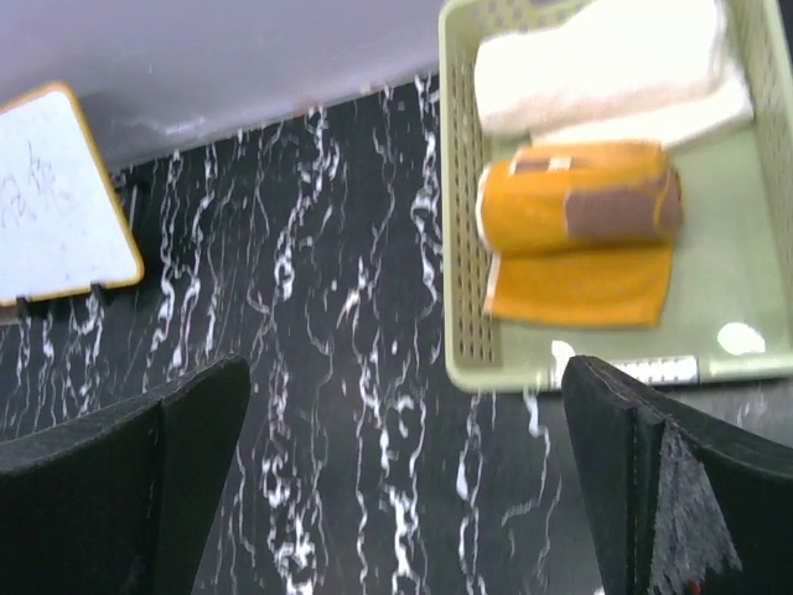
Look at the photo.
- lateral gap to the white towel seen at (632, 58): 14.6 centimetres right
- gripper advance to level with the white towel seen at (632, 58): 26.9 centimetres
